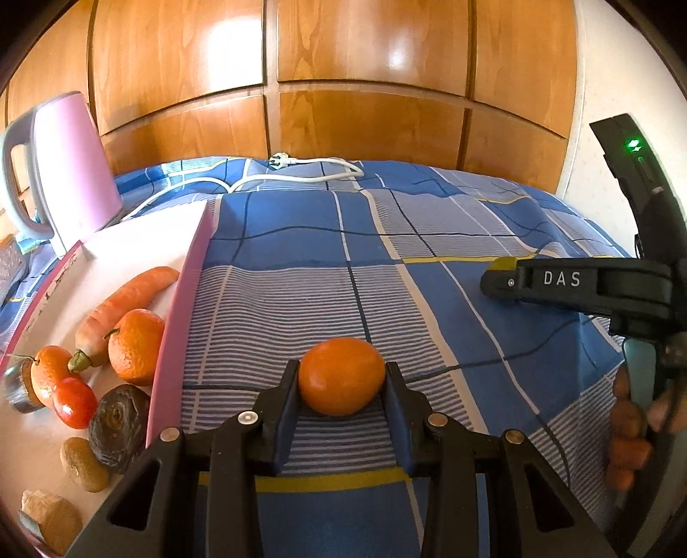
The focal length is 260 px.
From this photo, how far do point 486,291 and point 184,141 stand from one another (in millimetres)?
520

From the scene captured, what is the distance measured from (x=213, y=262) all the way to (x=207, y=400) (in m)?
0.128

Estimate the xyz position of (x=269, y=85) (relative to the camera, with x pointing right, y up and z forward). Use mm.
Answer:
(-124, 368, 331)

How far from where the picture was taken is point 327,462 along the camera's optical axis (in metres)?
0.094

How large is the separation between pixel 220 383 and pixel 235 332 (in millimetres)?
35

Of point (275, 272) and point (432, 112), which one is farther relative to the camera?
point (432, 112)

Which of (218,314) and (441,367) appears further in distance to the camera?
(218,314)

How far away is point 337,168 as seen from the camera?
14.84 inches

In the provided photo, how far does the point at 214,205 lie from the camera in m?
0.260

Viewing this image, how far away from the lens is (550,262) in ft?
0.275

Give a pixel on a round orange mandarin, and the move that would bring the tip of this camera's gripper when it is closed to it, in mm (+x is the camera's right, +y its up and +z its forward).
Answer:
[341, 376], offset (1, 5, -31)

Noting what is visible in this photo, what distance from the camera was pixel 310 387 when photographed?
3.96 inches

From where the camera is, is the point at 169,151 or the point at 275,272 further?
the point at 169,151

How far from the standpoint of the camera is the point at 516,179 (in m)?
0.503

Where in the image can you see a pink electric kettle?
(73, 162)

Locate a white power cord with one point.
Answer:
(309, 179)

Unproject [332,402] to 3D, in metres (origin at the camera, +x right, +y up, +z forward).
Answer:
(-0.004, -0.041, 0.098)

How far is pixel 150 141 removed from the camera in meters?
0.334

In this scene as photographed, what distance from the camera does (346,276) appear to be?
0.636 ft

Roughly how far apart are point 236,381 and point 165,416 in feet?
0.142

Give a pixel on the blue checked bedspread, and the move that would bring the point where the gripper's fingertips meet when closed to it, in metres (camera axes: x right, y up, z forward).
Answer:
(430, 214), offset (0.105, 0.134, 0.156)
